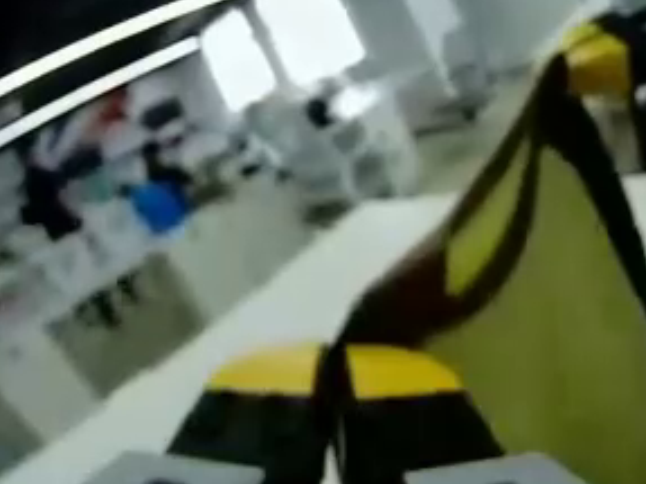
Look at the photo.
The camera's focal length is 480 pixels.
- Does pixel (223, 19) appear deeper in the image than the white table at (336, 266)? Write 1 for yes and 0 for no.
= 1
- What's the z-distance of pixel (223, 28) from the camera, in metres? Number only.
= 5.555
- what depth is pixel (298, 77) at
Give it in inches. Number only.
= 222.9
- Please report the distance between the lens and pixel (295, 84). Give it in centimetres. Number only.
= 574.0
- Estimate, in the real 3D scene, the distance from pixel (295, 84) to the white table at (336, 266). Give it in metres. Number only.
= 4.970
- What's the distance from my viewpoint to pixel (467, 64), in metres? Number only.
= 3.756
